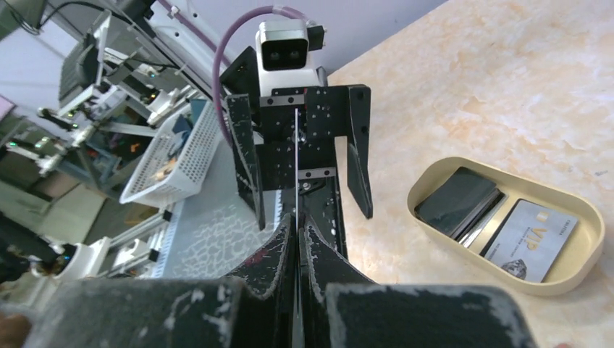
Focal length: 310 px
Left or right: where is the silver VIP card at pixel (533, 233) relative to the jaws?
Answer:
right
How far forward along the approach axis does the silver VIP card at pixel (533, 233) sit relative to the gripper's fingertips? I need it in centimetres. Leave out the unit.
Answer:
8.3
